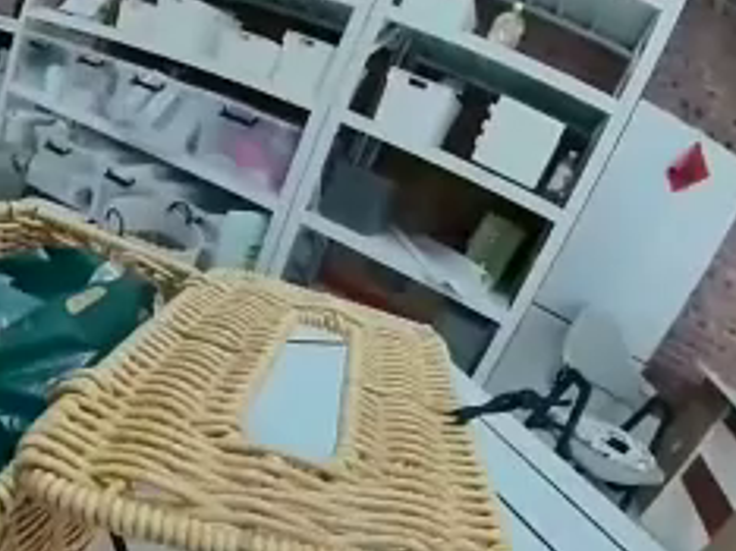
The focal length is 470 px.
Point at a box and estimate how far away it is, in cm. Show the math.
Pixel: (517, 140)
Edges: (482, 124), (553, 159)
Apparent size = √((553 - 482)² + (159 - 124)²) = 79 px
Actual size ≈ 27.9 cm
Distance = focal length · actual size / apparent size = 470 · 27.9 / 79 = 166.0 cm
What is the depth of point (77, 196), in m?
1.979
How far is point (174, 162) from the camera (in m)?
1.892
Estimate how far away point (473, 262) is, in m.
1.949
